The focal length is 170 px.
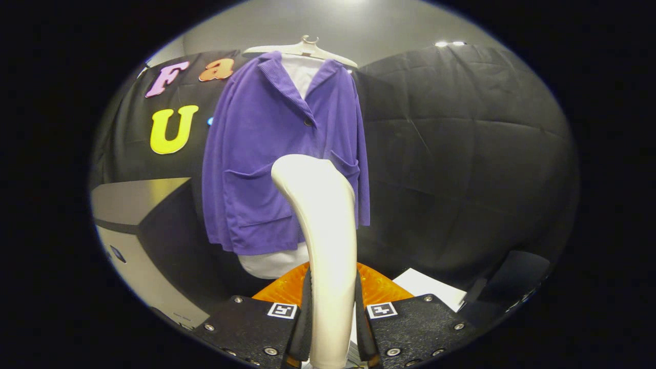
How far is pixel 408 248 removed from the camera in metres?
0.75

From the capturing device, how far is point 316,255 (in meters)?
0.12

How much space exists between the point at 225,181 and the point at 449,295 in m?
0.90

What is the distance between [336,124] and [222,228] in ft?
1.32

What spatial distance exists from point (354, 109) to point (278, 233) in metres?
0.42

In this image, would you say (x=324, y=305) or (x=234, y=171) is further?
(x=234, y=171)

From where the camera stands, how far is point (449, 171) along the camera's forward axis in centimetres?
56.7

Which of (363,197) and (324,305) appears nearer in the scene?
(324,305)

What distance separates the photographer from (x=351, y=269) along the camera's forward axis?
114mm

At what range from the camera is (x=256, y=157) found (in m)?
0.33

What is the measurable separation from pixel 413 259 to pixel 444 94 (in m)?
0.93

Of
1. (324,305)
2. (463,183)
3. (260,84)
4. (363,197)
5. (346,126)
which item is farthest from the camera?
(463,183)

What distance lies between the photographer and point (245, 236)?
337mm

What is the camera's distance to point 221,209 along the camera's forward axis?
1.018 feet

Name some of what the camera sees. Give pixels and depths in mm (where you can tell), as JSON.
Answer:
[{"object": "white shirt", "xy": [300, 74], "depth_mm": 332}, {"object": "purple jacket", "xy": [266, 154], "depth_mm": 338}, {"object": "white garment steamer", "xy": [323, 225], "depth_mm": 125}, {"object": "white sheet", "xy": [428, 287], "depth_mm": 525}, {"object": "pale hanger", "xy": [302, 48]}]

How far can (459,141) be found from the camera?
504 mm

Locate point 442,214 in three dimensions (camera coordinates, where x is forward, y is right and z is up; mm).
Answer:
(608, 471, -118)

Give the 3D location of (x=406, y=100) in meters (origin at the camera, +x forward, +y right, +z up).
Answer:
(0.676, 0.373, 0.526)
